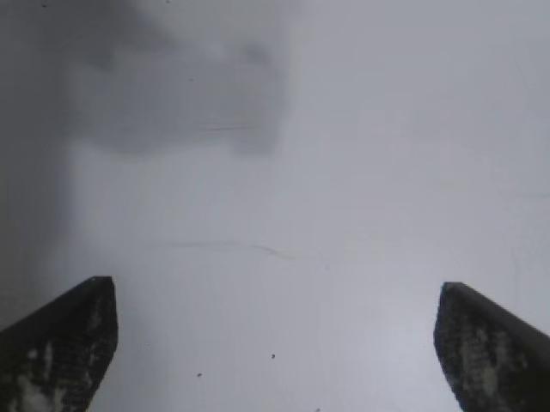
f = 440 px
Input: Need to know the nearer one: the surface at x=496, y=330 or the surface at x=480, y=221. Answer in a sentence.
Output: The closer one is the surface at x=496, y=330.
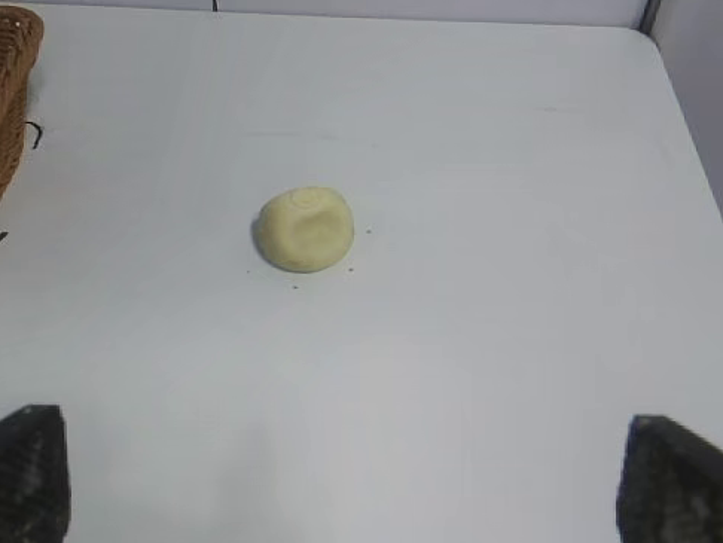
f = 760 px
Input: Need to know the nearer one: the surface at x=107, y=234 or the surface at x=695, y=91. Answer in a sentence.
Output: The closer one is the surface at x=107, y=234.
